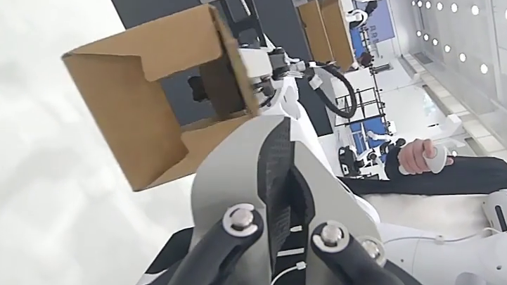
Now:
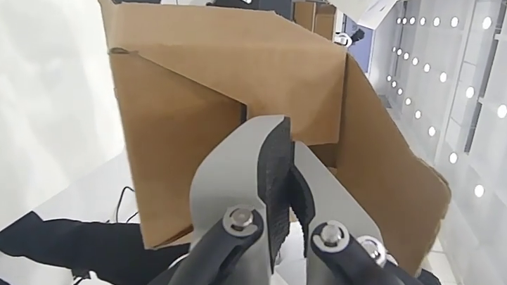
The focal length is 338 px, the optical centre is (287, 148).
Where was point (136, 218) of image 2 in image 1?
hidden
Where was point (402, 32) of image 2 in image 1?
out of view
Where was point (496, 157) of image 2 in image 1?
out of view
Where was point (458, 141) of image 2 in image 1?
out of view
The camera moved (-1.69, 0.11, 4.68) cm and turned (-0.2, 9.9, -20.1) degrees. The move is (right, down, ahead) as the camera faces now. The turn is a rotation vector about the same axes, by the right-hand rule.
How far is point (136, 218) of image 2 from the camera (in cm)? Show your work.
Same point in image 1: hidden, so can't triangulate
Depth ≈ 193.9 cm
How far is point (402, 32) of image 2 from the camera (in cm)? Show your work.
Same point in image 1: out of view, so can't triangulate
Depth ≈ 723.9 cm
